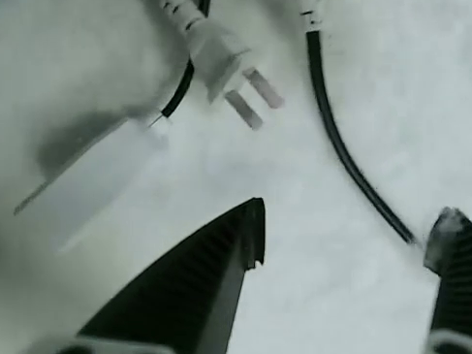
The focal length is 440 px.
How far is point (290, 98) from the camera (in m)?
0.170
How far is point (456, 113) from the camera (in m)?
0.176
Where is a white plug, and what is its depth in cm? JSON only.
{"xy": [221, 58], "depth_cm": 14.4}
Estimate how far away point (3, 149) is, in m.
0.168
